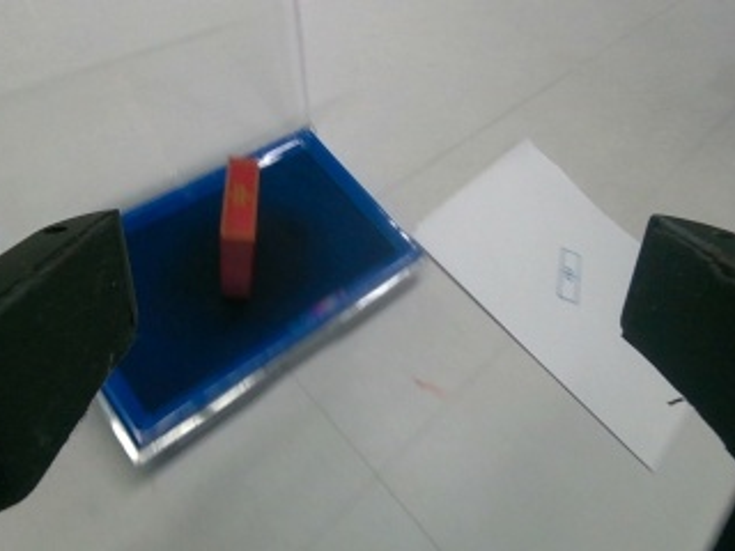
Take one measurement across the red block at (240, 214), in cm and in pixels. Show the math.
True size ≈ 5.0 cm
Endpoints: (240, 157), (240, 297)
Size in pixels = 297 − 157 = 140 px
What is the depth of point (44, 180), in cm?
20.2
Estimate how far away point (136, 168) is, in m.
0.222
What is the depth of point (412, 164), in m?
0.258
